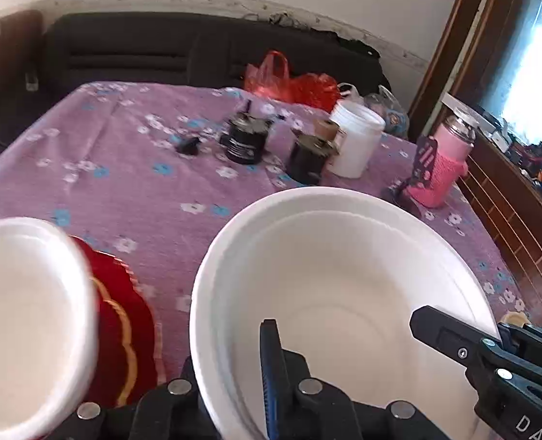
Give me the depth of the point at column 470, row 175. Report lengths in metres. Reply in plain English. From the lens, the point at column 470, row 175 is about 1.071 m away.
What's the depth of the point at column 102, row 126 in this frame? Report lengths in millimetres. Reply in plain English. From the viewpoint of this photo, the point at column 102, row 126 is 418 mm away.
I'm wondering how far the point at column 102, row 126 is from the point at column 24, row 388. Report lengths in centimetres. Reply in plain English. The 3D distance between the point at column 24, row 388 and the point at column 102, row 126 comes to 41.5 cm.
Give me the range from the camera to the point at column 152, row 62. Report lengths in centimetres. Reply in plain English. The z-distance from the camera to the point at column 152, row 62 is 118.8 cm.
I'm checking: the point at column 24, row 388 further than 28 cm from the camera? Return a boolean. False
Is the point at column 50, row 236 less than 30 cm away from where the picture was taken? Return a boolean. True
